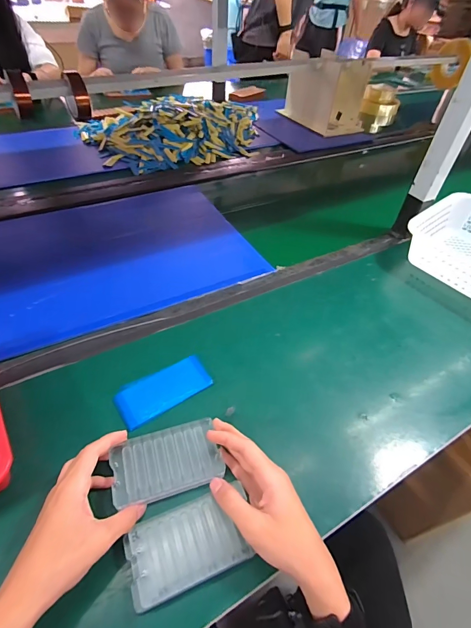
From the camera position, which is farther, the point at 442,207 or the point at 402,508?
the point at 402,508

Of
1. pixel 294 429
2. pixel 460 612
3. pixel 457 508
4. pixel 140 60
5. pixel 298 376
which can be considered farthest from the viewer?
pixel 140 60

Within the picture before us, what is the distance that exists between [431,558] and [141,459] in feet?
3.661

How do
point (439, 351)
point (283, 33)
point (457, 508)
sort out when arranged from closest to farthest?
point (439, 351) → point (457, 508) → point (283, 33)

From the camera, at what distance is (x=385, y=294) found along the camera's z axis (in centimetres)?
63.8

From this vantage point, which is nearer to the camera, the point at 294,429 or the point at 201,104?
the point at 294,429

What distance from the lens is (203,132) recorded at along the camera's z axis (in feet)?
3.444

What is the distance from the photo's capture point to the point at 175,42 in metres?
1.468

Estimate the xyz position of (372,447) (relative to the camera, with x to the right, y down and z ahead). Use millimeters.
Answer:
(175, 171, 434)

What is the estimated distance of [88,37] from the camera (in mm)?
1346

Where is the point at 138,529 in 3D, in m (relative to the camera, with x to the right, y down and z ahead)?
(-0.097, 0.215, 0.339)

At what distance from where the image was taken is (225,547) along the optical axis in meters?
0.332

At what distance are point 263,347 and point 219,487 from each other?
233mm

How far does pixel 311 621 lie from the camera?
30.5 centimetres

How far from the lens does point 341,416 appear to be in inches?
17.98

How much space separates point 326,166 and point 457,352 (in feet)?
3.506

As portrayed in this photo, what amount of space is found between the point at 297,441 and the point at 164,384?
19.4 centimetres

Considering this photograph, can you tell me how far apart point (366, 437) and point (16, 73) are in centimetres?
95.3

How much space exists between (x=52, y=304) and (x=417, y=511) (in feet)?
3.422

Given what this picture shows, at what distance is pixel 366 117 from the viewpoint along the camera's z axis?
1497 mm

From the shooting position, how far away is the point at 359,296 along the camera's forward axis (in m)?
0.619

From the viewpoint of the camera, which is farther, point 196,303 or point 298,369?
point 196,303

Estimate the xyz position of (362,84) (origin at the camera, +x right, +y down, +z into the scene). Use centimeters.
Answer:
(44.5, -80.5, 118.4)
